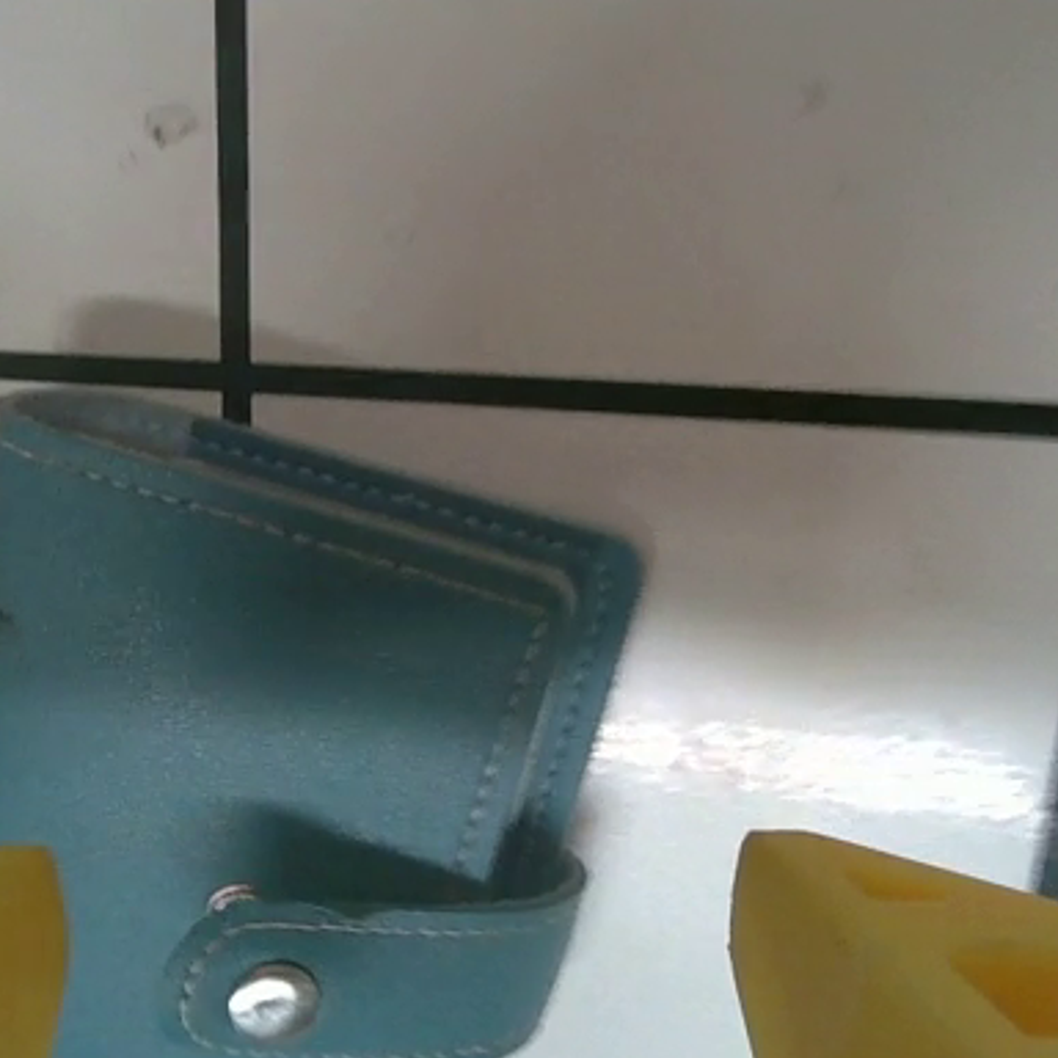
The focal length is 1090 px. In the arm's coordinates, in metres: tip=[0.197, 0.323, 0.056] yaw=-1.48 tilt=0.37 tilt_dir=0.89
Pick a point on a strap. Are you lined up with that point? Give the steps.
Strap: at (436, 984)
Going straight down, the gripper lands at: (463, 754)
Gap right in the picture: about -0.002 m
Gap up in the picture: about -0.027 m
Picture right, in the arm's axes = (cos(yaw), sin(yaw)) = (cos(-1.48), sin(-1.48)) = (0.091, -0.996)
Picture up, in the arm's axes = (-sin(yaw), cos(yaw)) = (0.996, 0.091)
Move = gap right * picture right + gap up * picture up = -0.002 * (0.091, -0.996) + (-0.027) * (0.996, 0.091) = (-0.027, 0.000) m
New position = tip + move = (0.197, 0.323) + (-0.027, 0.000) = (0.170, 0.323) m
Length of the move = sqrt((-0.027)^2 + 0.000^2) = 0.027 m
Lined up (within 0.02 m)? 0.027 >= 0.02, so no
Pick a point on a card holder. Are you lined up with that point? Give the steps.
Card holder: at (282, 687)
Going straight down, the gripper lands at: (463, 754)
Gap right in the picture: about -0.020 m
Gap up in the picture: about 0.007 m
Picture right, in the arm's axes = (cos(yaw), sin(yaw)) = (cos(-1.48), sin(-1.48)) = (0.091, -0.996)
Picture up, in the arm's axes = (-sin(yaw), cos(yaw)) = (0.996, 0.091)
Move = gap right * picture right + gap up * picture up = -0.020 * (0.091, -0.996) + 0.007 * (0.996, 0.091) = (0.005, 0.021) m
New position = tip + move = (0.197, 0.323) + (0.005, 0.021) = (0.202, 0.344) m
Length of the move = sqrt(0.005^2 + 0.021^2) = 0.022 m
Lined up (within 0.02 m)? 0.022 >= 0.02, so no
